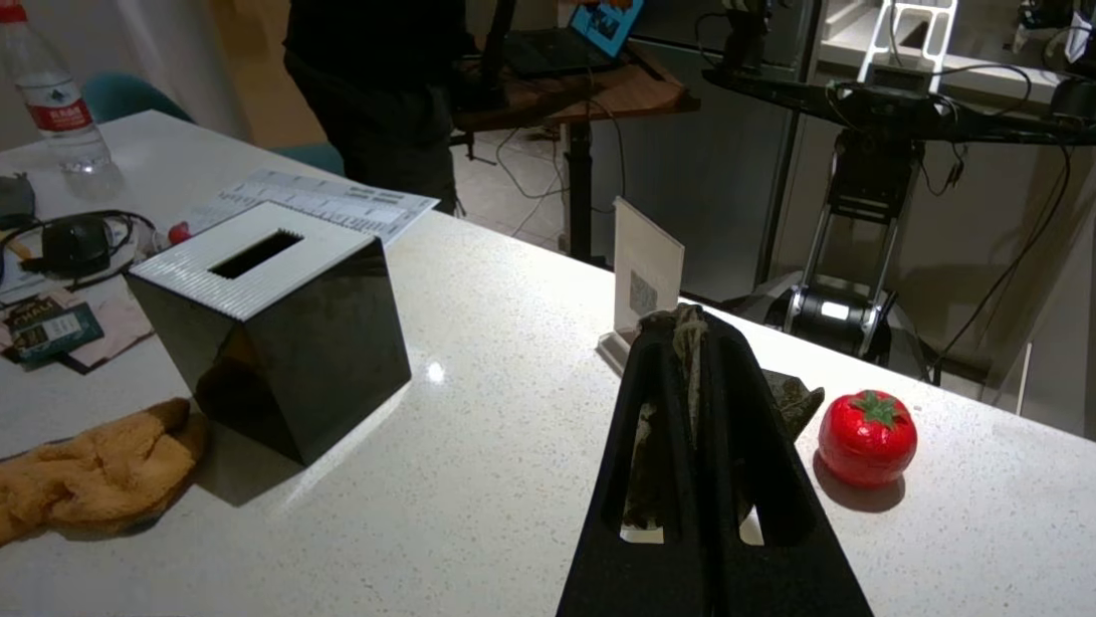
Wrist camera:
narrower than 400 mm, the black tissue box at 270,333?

yes

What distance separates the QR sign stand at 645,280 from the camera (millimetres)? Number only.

595

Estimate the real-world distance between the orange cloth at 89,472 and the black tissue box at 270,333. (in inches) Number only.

7.3

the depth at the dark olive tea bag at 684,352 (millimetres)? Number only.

123

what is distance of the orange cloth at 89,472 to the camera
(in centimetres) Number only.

48.8

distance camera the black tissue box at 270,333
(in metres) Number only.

0.469

